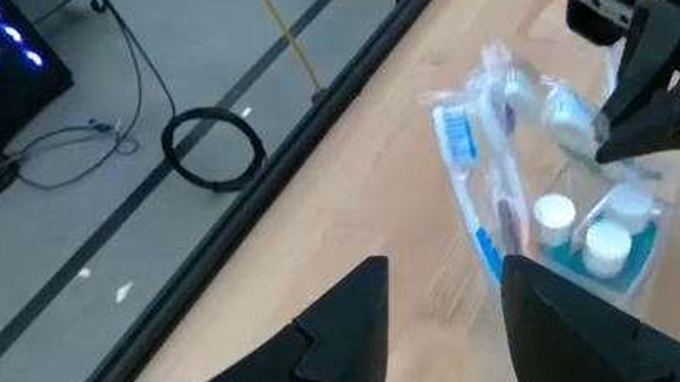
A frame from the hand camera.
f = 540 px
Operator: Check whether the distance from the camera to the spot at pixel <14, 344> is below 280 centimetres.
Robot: yes
